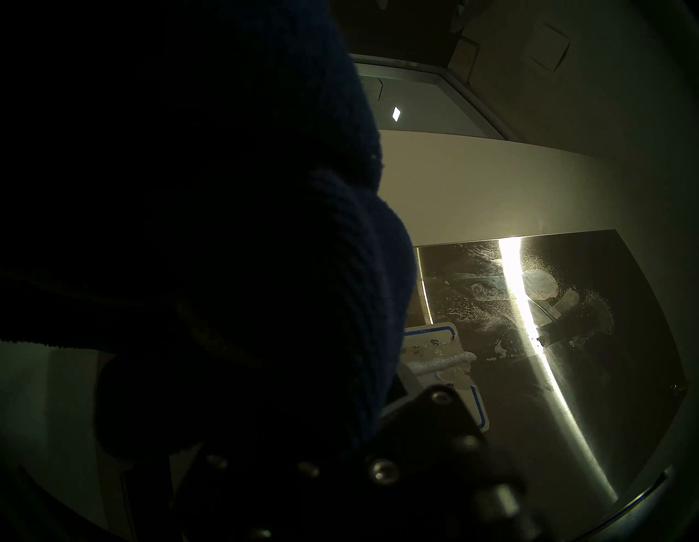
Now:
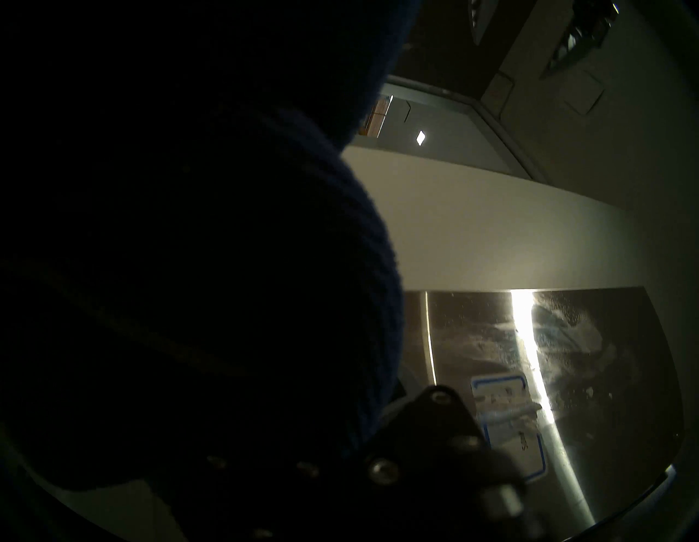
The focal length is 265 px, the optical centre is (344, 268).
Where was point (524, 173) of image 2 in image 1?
[498, 136]
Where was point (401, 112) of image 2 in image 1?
[374, 90]
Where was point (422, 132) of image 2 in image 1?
[396, 108]
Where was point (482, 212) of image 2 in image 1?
[429, 174]
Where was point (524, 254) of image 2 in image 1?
[475, 210]
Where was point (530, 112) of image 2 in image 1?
[498, 74]
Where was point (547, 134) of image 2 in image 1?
[517, 94]
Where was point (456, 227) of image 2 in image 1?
[400, 191]
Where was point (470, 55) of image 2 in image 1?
[430, 24]
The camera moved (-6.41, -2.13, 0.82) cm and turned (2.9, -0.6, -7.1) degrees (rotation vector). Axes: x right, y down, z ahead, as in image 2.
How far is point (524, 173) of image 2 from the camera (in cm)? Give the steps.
Match in image 1: (498, 136)
Lens distortion: too large to triangulate
Estimated depth ≈ 137.3 cm
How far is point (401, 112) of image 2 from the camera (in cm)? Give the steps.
Match in image 1: (374, 90)
Lens distortion: too large to triangulate
Estimated depth ≈ 334.8 cm
